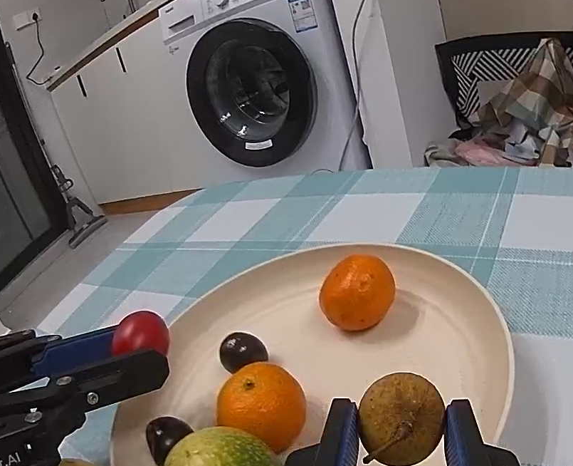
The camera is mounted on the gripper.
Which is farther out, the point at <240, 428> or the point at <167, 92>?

Farther: the point at <167, 92>

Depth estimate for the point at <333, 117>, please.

The depth is 1.21 metres.

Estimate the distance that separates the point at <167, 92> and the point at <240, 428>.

About 1.69 metres apart.

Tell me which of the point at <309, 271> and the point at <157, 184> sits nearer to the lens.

the point at <309, 271>

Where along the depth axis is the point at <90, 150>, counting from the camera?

The depth is 2.23 metres.

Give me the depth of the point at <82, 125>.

That's 2.14 metres.

